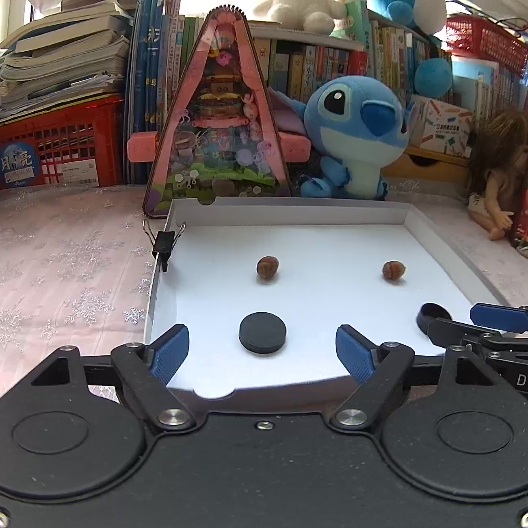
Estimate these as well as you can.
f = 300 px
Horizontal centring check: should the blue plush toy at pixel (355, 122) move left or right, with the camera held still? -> left
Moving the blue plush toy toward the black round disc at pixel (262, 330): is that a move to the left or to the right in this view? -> left
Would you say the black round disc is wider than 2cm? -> Yes.
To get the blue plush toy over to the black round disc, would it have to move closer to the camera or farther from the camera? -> closer
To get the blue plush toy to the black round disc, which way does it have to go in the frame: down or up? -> down
